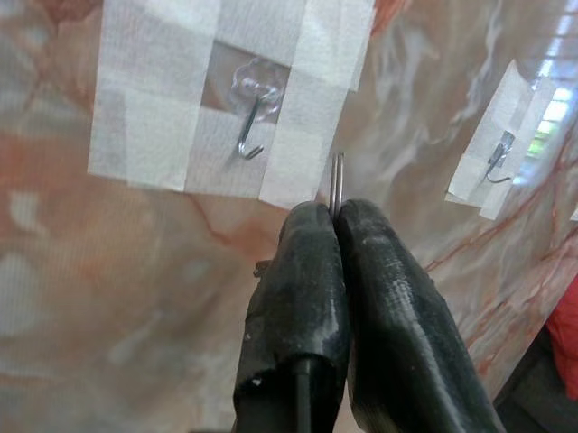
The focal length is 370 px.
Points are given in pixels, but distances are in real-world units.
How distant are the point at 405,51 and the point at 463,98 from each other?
70mm

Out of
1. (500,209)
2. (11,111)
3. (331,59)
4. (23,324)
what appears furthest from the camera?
(500,209)

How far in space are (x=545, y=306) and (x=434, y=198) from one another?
54.2cm

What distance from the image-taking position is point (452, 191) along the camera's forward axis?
266 millimetres

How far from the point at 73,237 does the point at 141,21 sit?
7.7 centimetres

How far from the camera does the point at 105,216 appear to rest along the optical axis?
13.2 centimetres

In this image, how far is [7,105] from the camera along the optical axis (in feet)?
0.341

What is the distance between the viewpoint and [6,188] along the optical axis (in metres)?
0.112

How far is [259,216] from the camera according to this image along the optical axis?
6.84 inches

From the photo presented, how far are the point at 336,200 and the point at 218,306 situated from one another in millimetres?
99

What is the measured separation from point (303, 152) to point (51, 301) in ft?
0.392

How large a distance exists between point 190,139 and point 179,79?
0.022m

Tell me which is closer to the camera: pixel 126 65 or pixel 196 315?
pixel 126 65

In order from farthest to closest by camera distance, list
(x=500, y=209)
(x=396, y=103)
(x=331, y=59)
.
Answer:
(x=500, y=209)
(x=396, y=103)
(x=331, y=59)

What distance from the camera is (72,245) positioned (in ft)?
0.428

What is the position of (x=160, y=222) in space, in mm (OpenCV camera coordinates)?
(-51, 4, 146)

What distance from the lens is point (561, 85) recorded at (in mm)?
293

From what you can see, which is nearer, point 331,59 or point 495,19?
point 331,59

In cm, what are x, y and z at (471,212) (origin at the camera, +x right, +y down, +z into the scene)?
(15.2, 0.0, 29.9)

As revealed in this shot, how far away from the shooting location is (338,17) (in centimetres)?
14.9

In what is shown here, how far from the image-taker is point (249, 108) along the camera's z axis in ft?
0.478

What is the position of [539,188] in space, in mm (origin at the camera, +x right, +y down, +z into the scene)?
(256, -23, 367)
